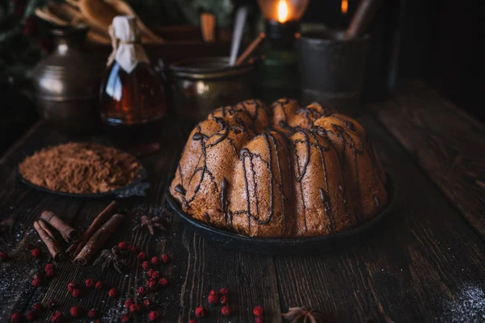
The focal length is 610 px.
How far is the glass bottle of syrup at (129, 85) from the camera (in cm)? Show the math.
Opposite edges: (133, 15), (133, 153)
True size ~ 19.9 cm
Size in pixels = 153 - 15 = 138 px
Distance from the camera = focal length * true size / size in pixels = 610 * 19.9 / 138 = 88.0 cm
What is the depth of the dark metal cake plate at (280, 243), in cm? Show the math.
Opposite edges: (169, 206), (395, 189)
True size ~ 24.7 cm
Size in pixels = sqrt((395 - 169)**2 + (206 - 189)**2) = 227 px
Distance from the camera = focal length * true size / size in pixels = 610 * 24.7 / 227 = 66.4 cm
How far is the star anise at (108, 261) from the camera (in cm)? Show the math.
Opposite edges: (93, 263), (127, 263)
True size ~ 3.8 cm
Size in pixels = 127 - 93 = 34 px
Distance from the camera = focal length * true size / size in pixels = 610 * 3.8 / 34 = 68.2 cm
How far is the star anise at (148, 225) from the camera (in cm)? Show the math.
Opposite edges: (132, 230), (165, 228)
True size ~ 4.0 cm
Size in pixels = sqrt((165 - 132)**2 + (230 - 228)**2) = 33 px
Distance from the camera = focal length * true size / size in pixels = 610 * 4.0 / 33 = 73.9 cm
